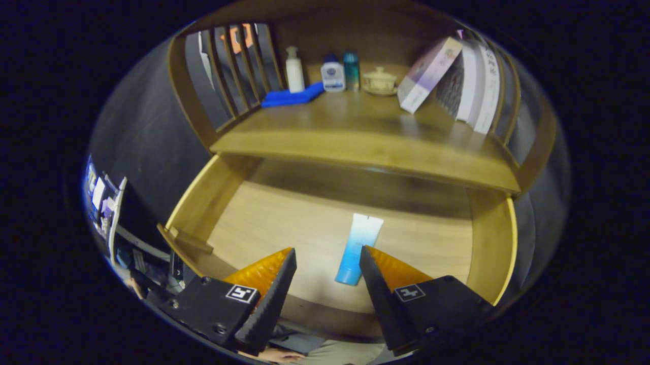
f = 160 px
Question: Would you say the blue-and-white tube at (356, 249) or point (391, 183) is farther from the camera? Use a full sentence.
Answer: For the blue-and-white tube at (356, 249) versus point (391, 183), the deeper object is point (391, 183).

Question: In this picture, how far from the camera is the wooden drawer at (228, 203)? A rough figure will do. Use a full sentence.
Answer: The camera's distance to the wooden drawer at (228, 203) comes out to 0.29 meters.

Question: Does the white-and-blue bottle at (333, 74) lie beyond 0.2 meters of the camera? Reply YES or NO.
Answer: YES

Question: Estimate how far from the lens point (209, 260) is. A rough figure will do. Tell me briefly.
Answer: From the lens, point (209, 260) is about 0.17 meters away.

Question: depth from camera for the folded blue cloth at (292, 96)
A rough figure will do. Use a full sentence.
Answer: The scene depth at the folded blue cloth at (292, 96) is 0.33 meters.

